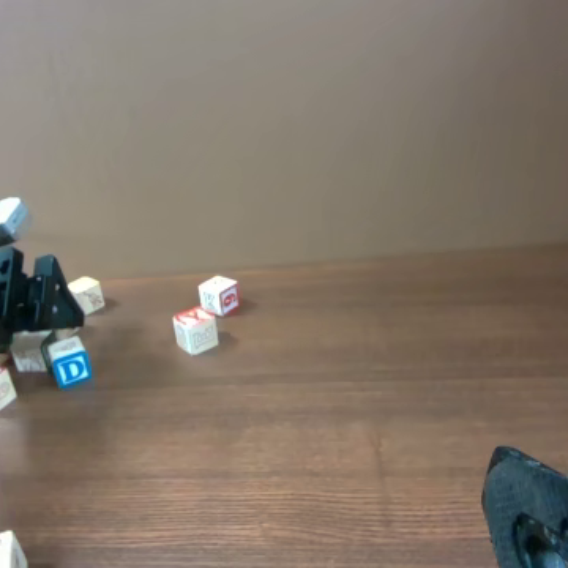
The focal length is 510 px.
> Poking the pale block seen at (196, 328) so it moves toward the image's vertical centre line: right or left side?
Left
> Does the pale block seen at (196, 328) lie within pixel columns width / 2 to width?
No
